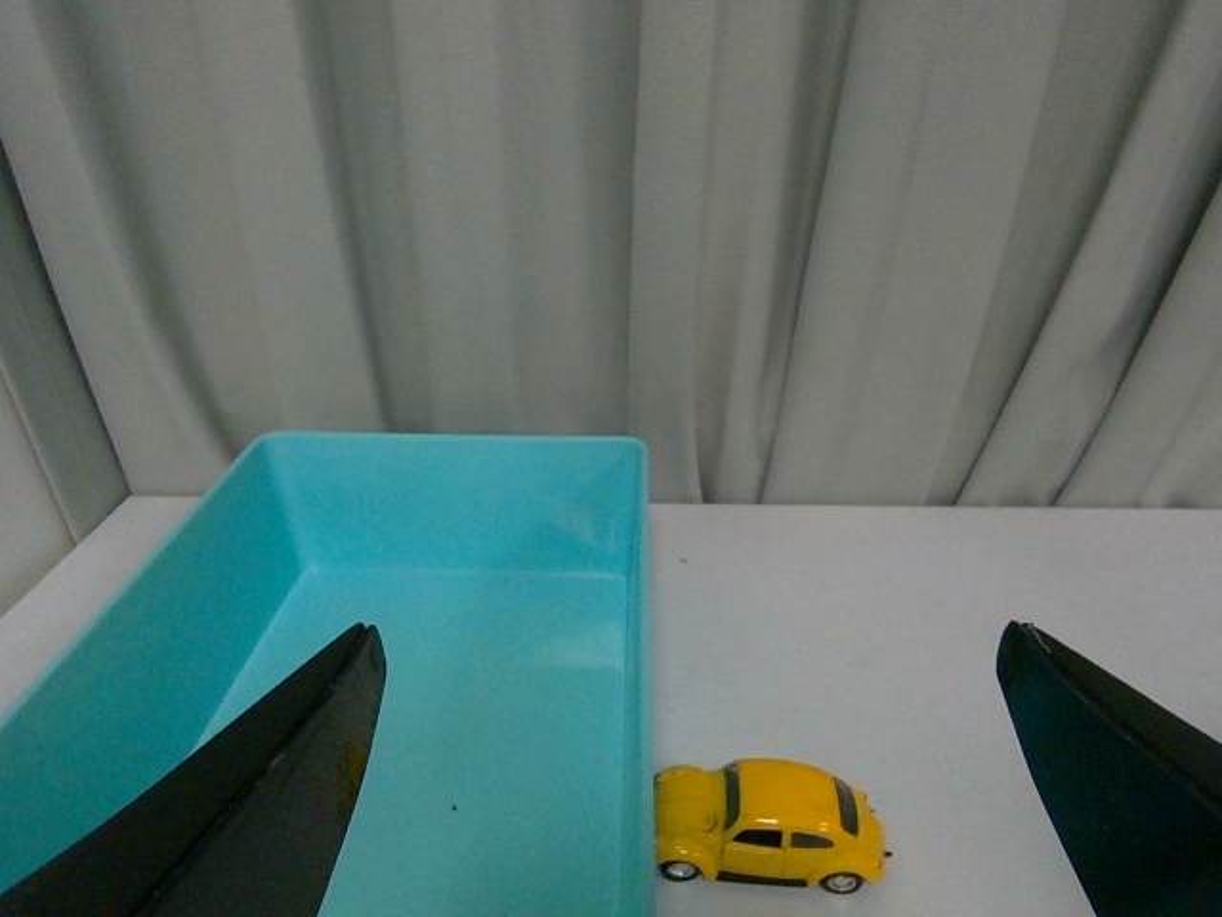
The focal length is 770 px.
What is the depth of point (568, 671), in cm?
43.0
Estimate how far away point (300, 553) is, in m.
0.497
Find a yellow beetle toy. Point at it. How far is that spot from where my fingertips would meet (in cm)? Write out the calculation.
Where the fingertips would meet: pixel (677, 630), depth ≈ 10.2 cm
Yellow beetle toy: pixel (768, 824), depth ≈ 31.2 cm
Forward = object depth - fingertip depth = 31.2 - 10.2 = 21.0 cm
Right of the fingertips ≈ 5.6 cm
Down from the fingertips ≈ 12.5 cm
Total distance = sqrt(forward^2 + right^2 + down^2) = sqrt(21.0^2 + 5.6^2 + 12.5^2) = 25.1 cm
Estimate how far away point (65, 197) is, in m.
0.454
